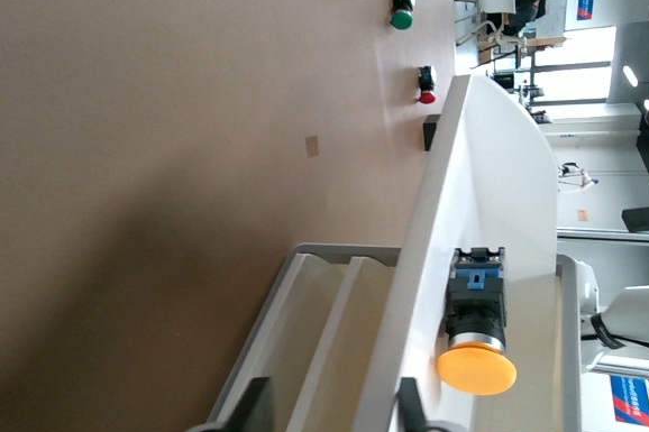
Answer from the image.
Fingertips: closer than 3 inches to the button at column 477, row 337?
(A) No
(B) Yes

A

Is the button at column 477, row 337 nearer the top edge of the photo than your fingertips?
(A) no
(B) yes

B

